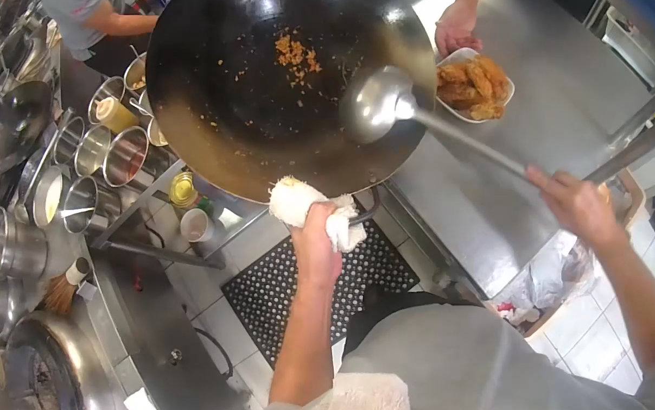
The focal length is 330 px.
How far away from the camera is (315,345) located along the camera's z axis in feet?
1.325

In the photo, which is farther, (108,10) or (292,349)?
(108,10)

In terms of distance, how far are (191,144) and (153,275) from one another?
794 mm

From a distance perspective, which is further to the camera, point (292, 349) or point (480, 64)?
point (480, 64)

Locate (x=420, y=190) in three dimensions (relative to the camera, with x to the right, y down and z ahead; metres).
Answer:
(0.165, -0.026, 0.574)

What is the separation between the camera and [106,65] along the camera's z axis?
0.970 m

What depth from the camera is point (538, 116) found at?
556 millimetres

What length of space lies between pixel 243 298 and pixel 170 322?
477 mm

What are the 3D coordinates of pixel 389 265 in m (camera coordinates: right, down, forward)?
(0.248, 0.246, 1.316)

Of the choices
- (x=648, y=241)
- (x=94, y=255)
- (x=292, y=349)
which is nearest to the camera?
(x=292, y=349)

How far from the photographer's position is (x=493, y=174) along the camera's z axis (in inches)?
21.75

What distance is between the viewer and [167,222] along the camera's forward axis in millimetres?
1607

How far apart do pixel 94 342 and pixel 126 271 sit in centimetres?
25.1

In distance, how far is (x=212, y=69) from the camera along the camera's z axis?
1.618ft

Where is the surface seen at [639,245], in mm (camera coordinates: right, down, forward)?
(1518, 199, 1074)

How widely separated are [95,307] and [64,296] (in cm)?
19.8

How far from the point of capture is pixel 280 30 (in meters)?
0.529

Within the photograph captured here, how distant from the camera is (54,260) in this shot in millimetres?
766

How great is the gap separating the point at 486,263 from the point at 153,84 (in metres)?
0.605

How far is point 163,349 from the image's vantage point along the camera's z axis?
0.803 meters

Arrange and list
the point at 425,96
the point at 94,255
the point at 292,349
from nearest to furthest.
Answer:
the point at 292,349, the point at 425,96, the point at 94,255

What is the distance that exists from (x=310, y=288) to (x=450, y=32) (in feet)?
1.871

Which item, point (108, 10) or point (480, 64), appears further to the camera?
point (108, 10)
